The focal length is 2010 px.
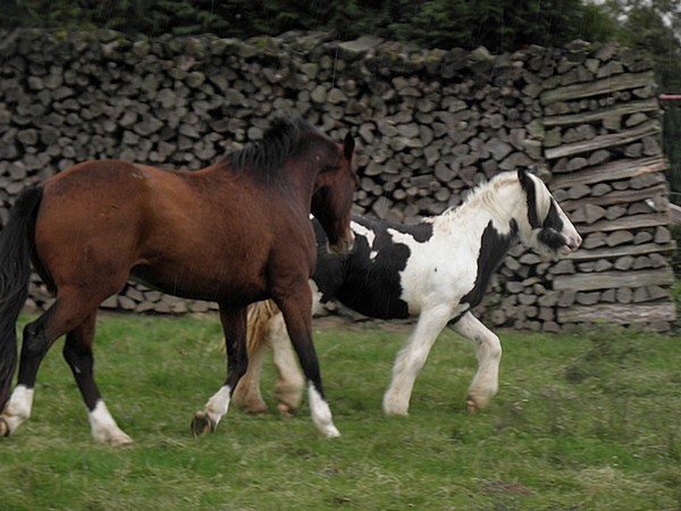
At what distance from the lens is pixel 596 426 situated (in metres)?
12.6

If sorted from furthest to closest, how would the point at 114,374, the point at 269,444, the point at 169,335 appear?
1. the point at 169,335
2. the point at 114,374
3. the point at 269,444

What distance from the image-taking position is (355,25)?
77.8 feet

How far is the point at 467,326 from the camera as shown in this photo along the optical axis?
48.9 ft

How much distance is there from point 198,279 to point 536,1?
1182 centimetres

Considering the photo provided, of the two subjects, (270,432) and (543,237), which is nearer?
(270,432)

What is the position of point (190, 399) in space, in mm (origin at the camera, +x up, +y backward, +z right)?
(-1018, -14243, -1066)

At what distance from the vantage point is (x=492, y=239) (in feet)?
49.2

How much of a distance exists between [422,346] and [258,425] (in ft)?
6.15

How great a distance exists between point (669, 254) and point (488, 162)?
2090 millimetres

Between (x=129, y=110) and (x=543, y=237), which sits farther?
(x=129, y=110)

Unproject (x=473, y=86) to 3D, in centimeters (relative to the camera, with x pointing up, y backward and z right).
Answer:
(176, -2092, 139)

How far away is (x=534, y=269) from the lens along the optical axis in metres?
20.9

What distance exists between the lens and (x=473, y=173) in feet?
68.1

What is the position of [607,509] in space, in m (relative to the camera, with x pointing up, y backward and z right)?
(-1.24, -9.84, 1.31)

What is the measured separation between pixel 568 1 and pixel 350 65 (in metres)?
3.53

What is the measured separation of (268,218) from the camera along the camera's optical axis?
12023 millimetres

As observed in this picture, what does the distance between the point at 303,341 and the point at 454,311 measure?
2.65 meters

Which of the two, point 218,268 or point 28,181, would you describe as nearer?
point 218,268

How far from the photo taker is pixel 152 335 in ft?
60.2

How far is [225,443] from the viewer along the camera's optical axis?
1140 cm

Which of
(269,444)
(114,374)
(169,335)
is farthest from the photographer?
(169,335)

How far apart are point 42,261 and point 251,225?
4.99ft
